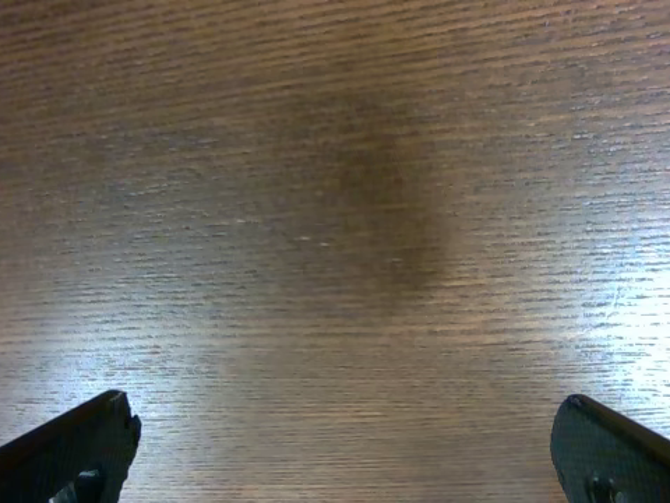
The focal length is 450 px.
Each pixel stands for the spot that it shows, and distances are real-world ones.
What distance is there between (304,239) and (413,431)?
0.074 m

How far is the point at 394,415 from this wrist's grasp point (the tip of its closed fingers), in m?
0.061

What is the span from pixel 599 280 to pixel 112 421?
0.125 meters

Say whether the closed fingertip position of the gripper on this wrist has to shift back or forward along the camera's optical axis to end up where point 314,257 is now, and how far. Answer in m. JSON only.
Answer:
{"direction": "forward", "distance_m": 0.043}

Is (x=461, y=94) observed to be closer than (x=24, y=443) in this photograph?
No

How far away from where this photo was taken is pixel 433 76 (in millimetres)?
117

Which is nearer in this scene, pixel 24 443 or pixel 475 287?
pixel 24 443

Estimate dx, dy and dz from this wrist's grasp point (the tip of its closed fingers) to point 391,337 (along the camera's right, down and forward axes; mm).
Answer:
(16, -8, 46)

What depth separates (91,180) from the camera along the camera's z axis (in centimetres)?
14.4

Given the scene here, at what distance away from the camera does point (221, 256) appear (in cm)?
14.3

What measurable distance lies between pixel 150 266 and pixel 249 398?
0.056 metres

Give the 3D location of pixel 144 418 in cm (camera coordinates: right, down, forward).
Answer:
(-7.1, 6.2, 16.9)

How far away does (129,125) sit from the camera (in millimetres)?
136

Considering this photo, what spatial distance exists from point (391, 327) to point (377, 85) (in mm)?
71

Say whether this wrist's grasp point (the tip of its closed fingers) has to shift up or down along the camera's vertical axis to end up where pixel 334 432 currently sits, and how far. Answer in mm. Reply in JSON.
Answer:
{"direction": "down", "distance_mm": 28}

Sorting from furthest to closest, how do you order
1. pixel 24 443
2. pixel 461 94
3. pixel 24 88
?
pixel 24 88 > pixel 461 94 > pixel 24 443

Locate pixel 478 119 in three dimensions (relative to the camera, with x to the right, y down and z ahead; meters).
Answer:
(0.038, -0.035, 0.118)

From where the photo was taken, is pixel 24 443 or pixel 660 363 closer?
pixel 24 443

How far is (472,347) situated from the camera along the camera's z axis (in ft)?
0.451

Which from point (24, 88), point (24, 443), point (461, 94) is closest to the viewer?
point (24, 443)

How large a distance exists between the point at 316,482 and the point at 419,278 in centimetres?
8.7

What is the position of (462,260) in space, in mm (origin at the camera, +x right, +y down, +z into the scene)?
(37, 3, 130)

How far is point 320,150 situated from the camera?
128mm

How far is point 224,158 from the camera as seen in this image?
0.134 meters

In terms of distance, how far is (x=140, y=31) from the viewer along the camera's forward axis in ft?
0.417

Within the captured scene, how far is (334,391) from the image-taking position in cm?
15.1

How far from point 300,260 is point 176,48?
7.0 cm
